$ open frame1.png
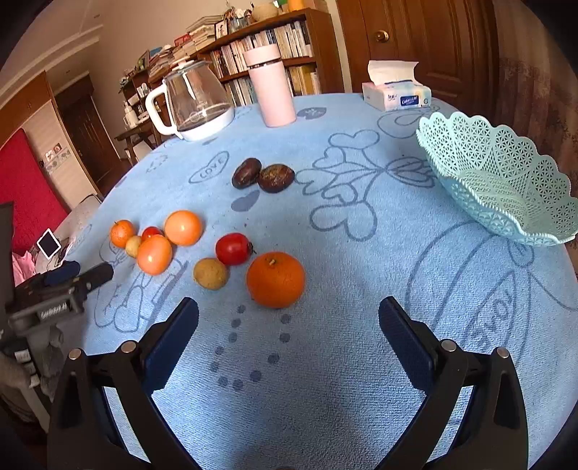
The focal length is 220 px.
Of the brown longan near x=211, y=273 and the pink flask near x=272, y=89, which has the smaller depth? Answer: brown longan
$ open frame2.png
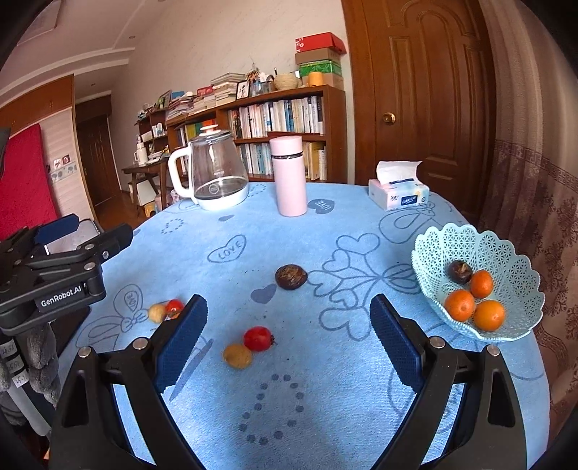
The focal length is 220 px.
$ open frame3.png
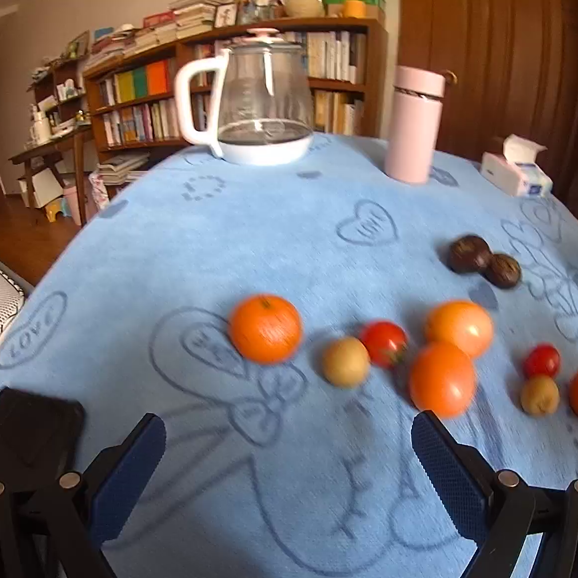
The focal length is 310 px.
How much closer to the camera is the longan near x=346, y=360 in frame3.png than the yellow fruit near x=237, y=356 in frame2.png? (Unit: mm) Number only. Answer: 34
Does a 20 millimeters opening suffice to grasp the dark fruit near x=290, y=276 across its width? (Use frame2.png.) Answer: no
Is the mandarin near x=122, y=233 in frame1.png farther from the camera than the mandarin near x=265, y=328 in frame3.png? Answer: yes
